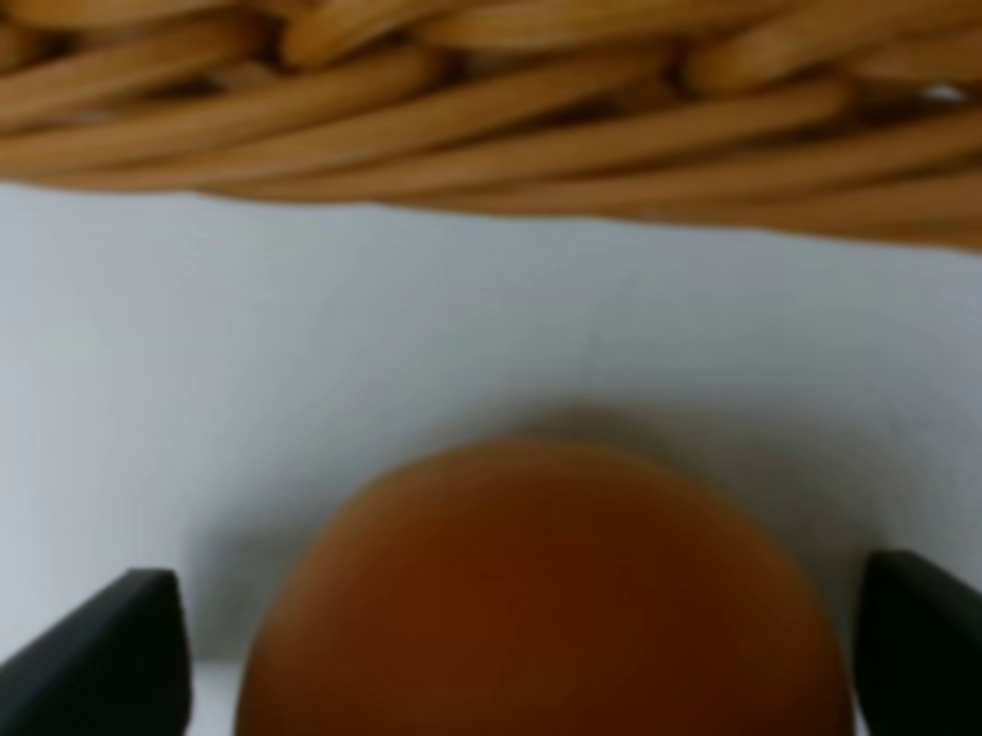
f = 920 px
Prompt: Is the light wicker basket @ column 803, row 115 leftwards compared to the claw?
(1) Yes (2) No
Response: (2)

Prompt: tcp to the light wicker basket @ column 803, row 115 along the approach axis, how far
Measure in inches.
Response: 0.6 inches.

